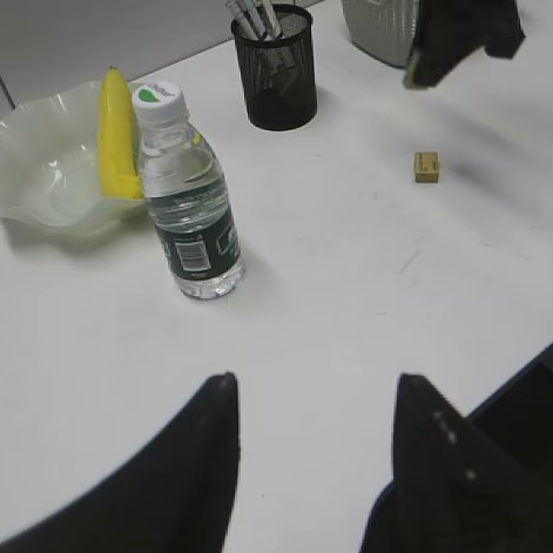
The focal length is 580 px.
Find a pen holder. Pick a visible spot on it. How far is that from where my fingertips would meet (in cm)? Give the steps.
Where the fingertips would meet: pixel (315, 430), depth ≈ 12.0 cm
Pen holder: pixel (276, 67), depth ≈ 56.8 cm
Ahead = object depth − fingertip depth = 56.8 − 12.0 = 44.8 cm
Right of the fingertips ≈ -2.8 cm
Down from the fingertips ≈ -22.4 cm
Distance = √(ahead² + right² + down²) = √(44.8² + (-2.8)² + (-22.4)²) = 50.2 cm
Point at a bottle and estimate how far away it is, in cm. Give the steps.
Location: (186, 193)
Opposite edges: (146, 198), (225, 180)
Span in the image = √((225 − 146)² + (198 − 180)²) = 81 px
Actual span ≈ 5.5 cm
Distance from the camera = focal length × actual span / span in the image = 580 × 5.5 / 81 = 39.4 cm
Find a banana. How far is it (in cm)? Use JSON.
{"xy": [117, 175], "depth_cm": 52.2}
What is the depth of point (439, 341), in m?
0.421
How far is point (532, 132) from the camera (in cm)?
57.9
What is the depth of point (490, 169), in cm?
54.6
